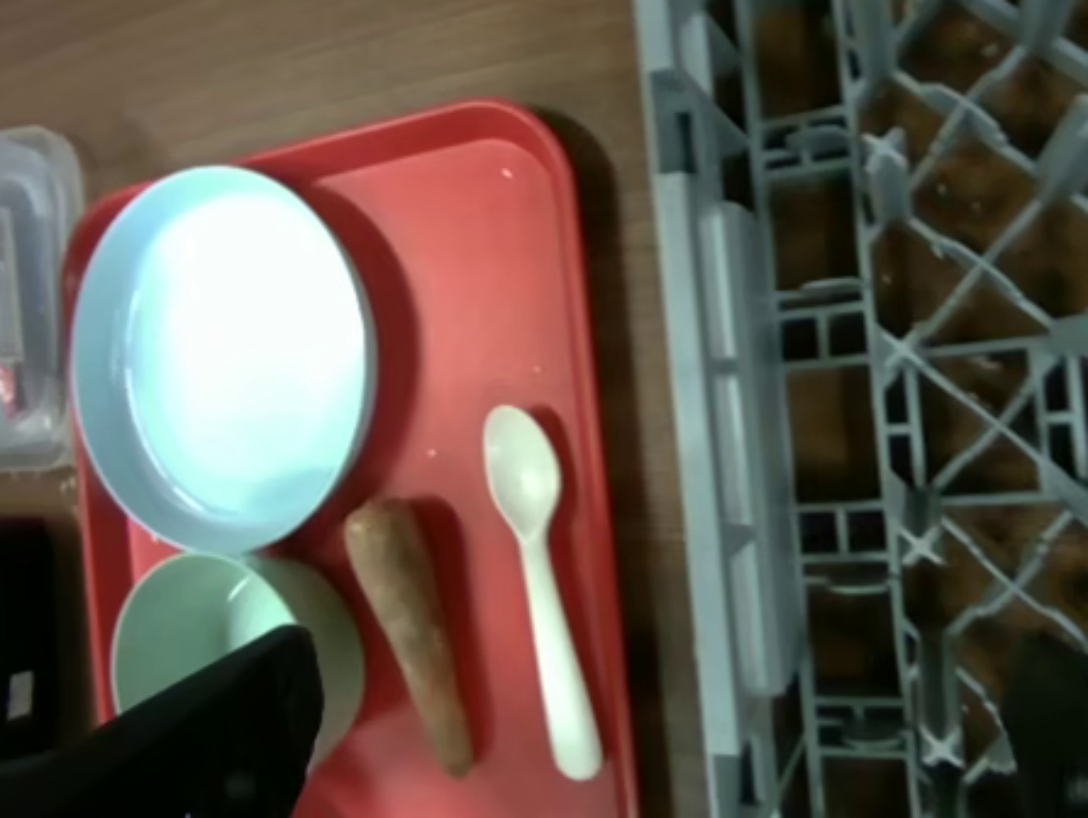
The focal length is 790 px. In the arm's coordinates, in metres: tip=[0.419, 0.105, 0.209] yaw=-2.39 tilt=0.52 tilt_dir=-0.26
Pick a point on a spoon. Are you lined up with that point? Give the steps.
Spoon: at (518, 452)
Going straight down, the gripper lands at: (829, 474)
Error right in the picture ≈ -0.129 m
Error up in the picture ≈ 0.004 m
Picture right, in the arm's axes = (cos(yaw), sin(yaw)) = (cos(-2.39), sin(-2.39)) = (-0.731, -0.683)
Picture up, in the arm's axes = (-sin(yaw), cos(yaw)) = (0.683, -0.731)
Move = error right × picture right + error up × picture up = -0.129 × (-0.731, -0.683) + 0.004 × (0.683, -0.731) = (0.097, 0.085) m
Goal = tip + move = (0.419, 0.105) + (0.097, 0.085) = (0.516, 0.190) m
Length of the move = √(0.097² + 0.085²) = 0.129 m
Lined up (within 0.02 m)? 0.129 ≥ 0.02, so no
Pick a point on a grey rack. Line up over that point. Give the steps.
Grey rack: at (969, 443)
Going straight down, the gripper lands at: (829, 474)
Error right in the picture ≈ 0.048 m
Error up in the picture ≈ 0.014 m
Picture right, in the arm's axes = (cos(yaw), sin(yaw)) = (cos(-2.39), sin(-2.39)) = (-0.731, -0.683)
Picture up, in the arm's axes = (-sin(yaw), cos(yaw)) = (0.683, -0.731)
Move = error right × picture right + error up × picture up = 0.048 × (-0.731, -0.683) + 0.014 × (0.683, -0.731) = (-0.026, -0.043) m
Goal = tip + move = (0.419, 0.105) + (-0.026, -0.043) = (0.393, 0.062) m
Length of the move = √((-0.026)² + (-0.043)²) = 0.050 m
Lined up to begin with (within 0.02 m)? 0.050 ≥ 0.02, so no
